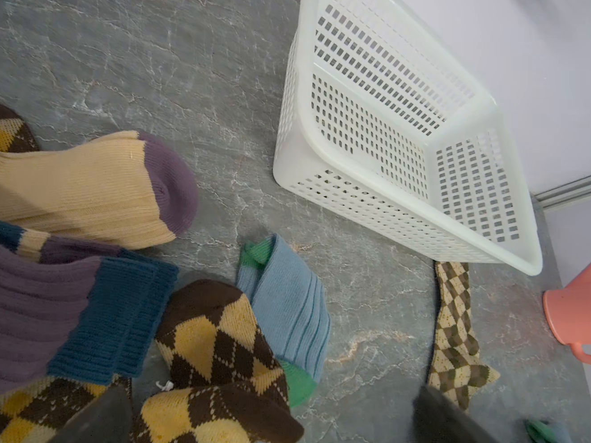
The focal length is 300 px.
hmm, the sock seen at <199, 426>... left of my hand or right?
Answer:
left
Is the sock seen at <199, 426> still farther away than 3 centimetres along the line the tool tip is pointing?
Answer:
yes
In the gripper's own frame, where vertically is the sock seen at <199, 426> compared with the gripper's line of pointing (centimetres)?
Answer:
down by 9.0 centimetres
